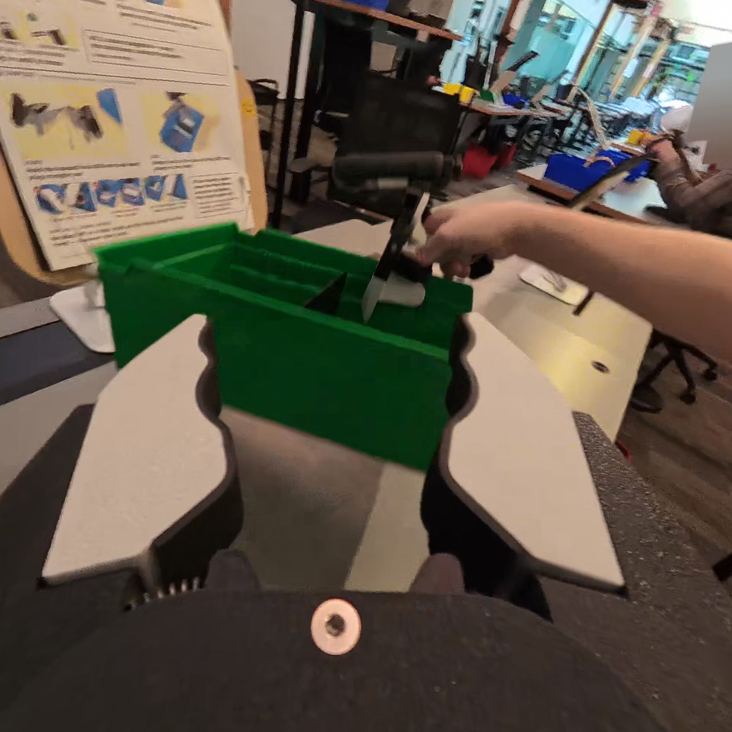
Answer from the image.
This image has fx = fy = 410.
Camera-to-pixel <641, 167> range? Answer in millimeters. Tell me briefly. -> Looks like 2377mm.
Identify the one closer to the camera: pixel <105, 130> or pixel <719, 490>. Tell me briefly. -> Closer: pixel <105, 130>
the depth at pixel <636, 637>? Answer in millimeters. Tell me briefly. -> About 57mm.
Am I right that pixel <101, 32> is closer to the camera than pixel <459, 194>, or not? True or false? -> True.
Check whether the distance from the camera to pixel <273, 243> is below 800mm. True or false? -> True.
